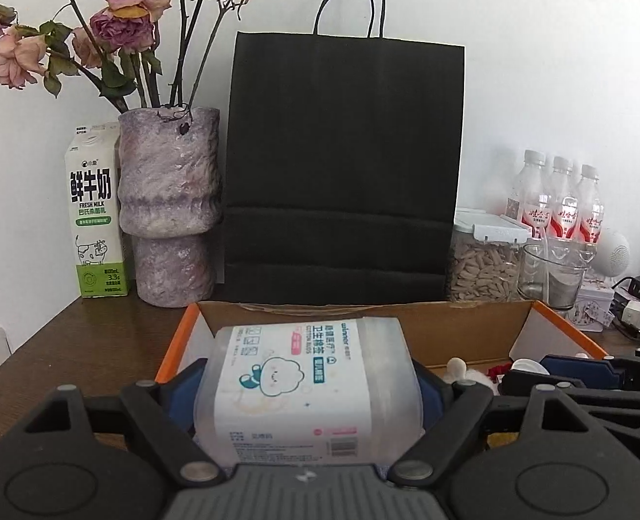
So is the point at column 251, row 234 further from the camera than 37 in, would you say? Return a boolean.
=> False
How much distance separates the camera from the point at column 51, row 412? Measure in inches. Just the number.
=> 2.7
Who's closer to the camera, the point at column 312, row 109 or the point at column 59, row 119?
=> point at column 312, row 109
